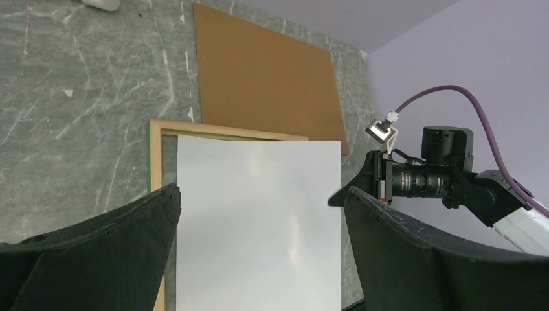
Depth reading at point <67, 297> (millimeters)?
~68 mm
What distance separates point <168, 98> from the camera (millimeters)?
~478 mm
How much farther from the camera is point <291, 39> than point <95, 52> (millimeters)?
~291 mm
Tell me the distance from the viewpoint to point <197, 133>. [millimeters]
~478 mm
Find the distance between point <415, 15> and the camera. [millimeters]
~781 mm
